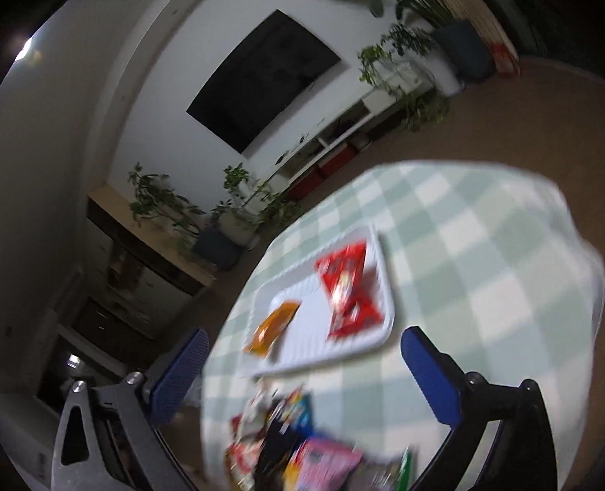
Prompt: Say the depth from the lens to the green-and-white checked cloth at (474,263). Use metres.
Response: 0.187 m

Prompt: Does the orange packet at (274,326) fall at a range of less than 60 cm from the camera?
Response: Yes

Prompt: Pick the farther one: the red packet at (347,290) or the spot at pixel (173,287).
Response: The spot at pixel (173,287)

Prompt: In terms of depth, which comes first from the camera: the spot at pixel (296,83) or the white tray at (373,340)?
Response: The white tray at (373,340)

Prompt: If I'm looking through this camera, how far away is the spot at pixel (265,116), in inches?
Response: 76.2 in

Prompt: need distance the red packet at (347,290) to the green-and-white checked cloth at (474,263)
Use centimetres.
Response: 14.3 cm

